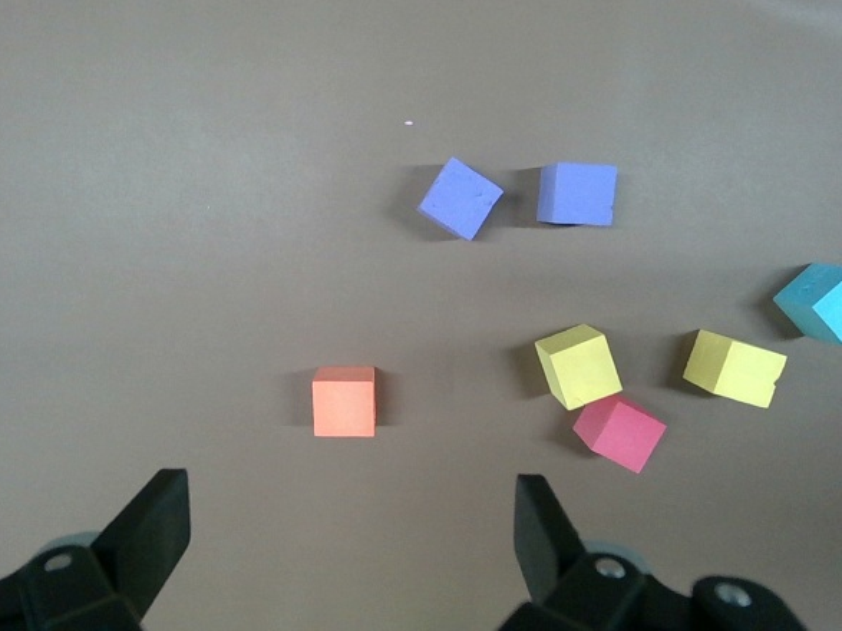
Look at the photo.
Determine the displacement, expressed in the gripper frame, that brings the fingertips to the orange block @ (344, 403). left: 3.4 cm, then down: 8.7 cm, then forward: 40.1 cm
